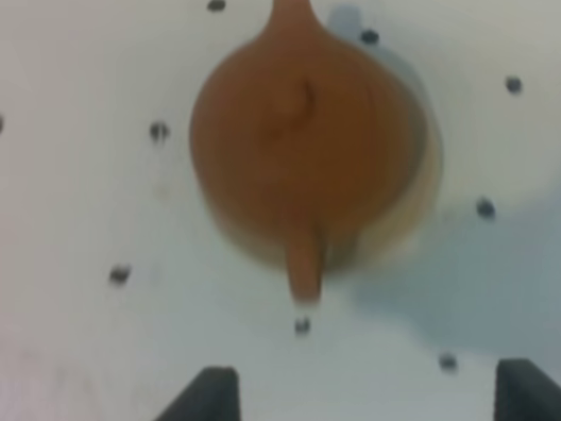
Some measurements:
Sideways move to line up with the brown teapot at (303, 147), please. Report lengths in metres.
left 0.016
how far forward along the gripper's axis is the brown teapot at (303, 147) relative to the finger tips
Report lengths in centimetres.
12.3
